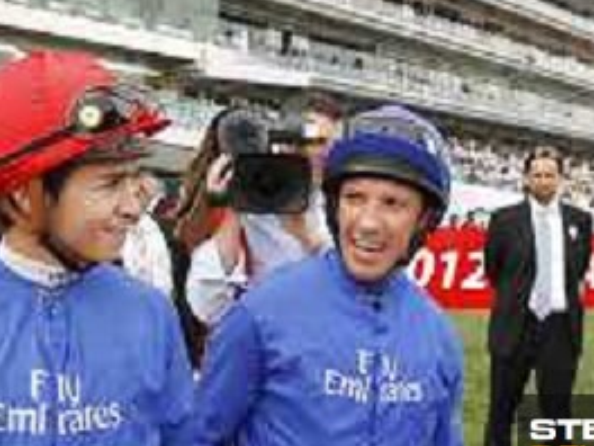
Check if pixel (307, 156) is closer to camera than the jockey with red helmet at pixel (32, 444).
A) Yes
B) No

B

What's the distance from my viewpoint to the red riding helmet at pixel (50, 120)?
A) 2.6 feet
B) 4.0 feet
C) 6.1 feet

C

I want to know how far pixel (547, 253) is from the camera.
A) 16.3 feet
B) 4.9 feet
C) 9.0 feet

C

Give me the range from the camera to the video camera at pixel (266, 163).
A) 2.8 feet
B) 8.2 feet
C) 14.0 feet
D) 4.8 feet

B

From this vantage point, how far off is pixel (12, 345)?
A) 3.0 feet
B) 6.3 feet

B

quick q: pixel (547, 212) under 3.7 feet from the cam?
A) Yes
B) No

B

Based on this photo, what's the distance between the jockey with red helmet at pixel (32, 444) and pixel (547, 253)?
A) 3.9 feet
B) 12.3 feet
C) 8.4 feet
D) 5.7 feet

A

